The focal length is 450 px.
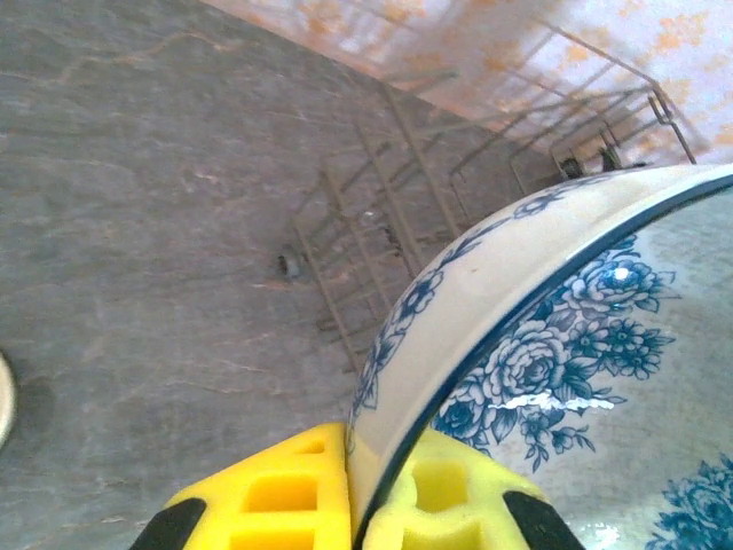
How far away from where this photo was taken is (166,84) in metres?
0.460

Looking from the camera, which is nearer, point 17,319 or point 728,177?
point 728,177

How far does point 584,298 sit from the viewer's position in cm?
12.0

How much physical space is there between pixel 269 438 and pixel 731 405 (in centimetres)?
35.1

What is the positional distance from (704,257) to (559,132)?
2.041 ft

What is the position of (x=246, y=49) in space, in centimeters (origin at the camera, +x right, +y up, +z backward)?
(-13.1, 26.0, -51.4)

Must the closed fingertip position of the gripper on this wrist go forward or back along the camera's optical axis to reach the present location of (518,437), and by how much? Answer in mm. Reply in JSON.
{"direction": "forward", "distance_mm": 36}

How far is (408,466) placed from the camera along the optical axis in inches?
2.77

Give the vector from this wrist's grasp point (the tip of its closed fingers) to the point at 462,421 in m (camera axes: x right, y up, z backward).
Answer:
(0.026, -0.005, -0.028)

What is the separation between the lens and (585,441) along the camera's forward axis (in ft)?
0.437

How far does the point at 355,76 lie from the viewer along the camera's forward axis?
22.57 inches

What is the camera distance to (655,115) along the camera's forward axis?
58.6cm

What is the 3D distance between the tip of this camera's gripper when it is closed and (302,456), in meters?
0.023

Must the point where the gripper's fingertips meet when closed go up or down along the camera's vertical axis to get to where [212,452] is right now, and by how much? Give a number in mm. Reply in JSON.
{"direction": "down", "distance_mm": 114}

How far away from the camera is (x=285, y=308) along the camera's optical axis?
44.4cm

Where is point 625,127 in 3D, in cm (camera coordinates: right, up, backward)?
(37.7, 21.1, -63.4)

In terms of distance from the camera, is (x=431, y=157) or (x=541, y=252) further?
(x=431, y=157)

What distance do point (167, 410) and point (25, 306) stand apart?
13.9 centimetres

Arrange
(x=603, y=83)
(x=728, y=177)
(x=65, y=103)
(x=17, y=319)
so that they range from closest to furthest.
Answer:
(x=728, y=177) < (x=17, y=319) < (x=65, y=103) < (x=603, y=83)

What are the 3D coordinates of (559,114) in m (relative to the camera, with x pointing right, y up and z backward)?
(0.278, 0.226, -0.625)

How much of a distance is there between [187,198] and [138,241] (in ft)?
0.205

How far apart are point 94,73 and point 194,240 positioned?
0.623ft

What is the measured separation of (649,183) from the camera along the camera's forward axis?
0.224 ft

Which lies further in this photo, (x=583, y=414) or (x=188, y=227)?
(x=188, y=227)

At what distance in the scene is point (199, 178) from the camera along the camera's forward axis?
1.463 ft

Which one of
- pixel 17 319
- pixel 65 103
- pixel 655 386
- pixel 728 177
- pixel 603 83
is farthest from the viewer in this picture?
pixel 603 83
